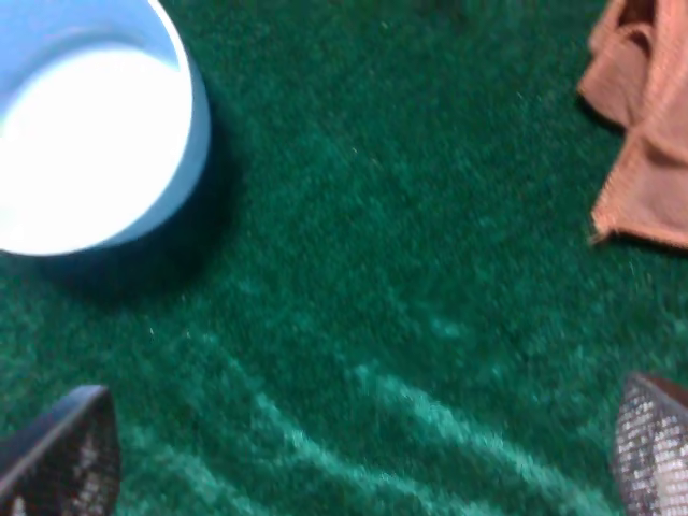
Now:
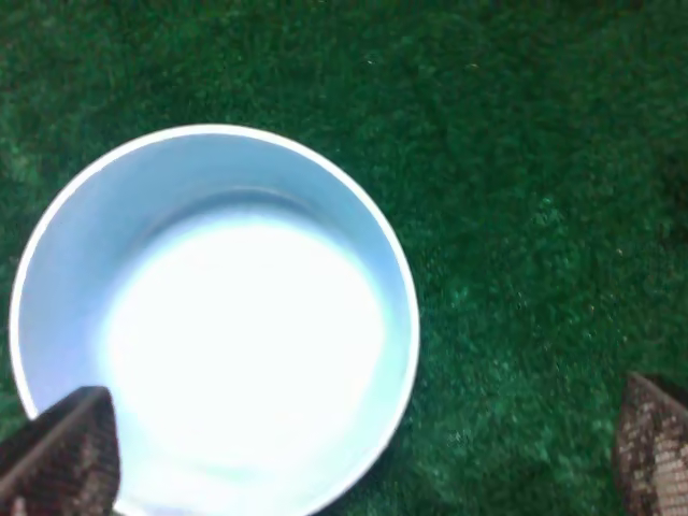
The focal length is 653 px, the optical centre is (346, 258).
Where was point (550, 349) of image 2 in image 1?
[349, 118]
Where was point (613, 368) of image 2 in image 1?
[400, 122]
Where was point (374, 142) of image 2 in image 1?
out of view
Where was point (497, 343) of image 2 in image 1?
[306, 122]
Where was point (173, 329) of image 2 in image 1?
[46, 158]
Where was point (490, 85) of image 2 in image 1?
out of view
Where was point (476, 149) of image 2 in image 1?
out of view
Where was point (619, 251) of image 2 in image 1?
[387, 28]
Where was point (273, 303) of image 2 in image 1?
[120, 123]
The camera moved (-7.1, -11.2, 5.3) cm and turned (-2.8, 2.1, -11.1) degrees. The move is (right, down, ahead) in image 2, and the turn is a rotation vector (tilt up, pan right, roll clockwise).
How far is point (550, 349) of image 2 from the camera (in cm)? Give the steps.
In image 1: (349, 118)
Lens distortion: small
Without the rotation = (349, 118) rotated by (2.8, -2.1, 11.1) degrees = (355, 85)
Parallax in y = 85 − 349 = -264 px
Pixels from centre = 85 − 258 = -173 px
Depth = (focal length × move down − pixels from centre × move ahead) ÷ parallax = (653 × (-11.2) − (-173) × 5.3) ÷ (-264) = (-7313.6 − (-916.9)) ÷ (-264) = -6396.7 ÷ (-264) = 24.2 cm
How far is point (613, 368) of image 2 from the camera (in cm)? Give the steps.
In image 1: (400, 122)
Lens distortion: small
Without the rotation = (400, 122) rotated by (2.8, -2.1, 11.1) degrees = (405, 100)
Parallax in y = 100 − 368 = -268 px
Pixels from centre = 100 − 258 = -158 px
Depth = (focal length × move down − pixels from centre × move ahead) ÷ parallax = (653 × (-11.2) − (-158) × 5.3) ÷ (-268) = (-7313.6 − (-837.4)) ÷ (-268) = -6476.2 ÷ (-268) = 24.2 cm
